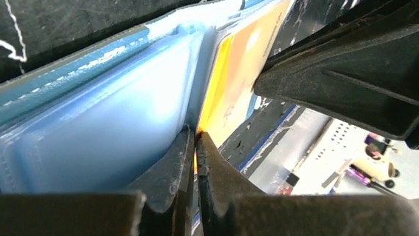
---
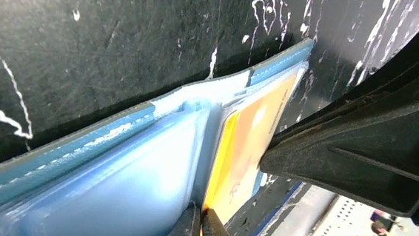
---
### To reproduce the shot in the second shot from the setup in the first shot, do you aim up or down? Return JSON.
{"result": "up"}

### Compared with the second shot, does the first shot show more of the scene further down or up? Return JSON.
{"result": "down"}

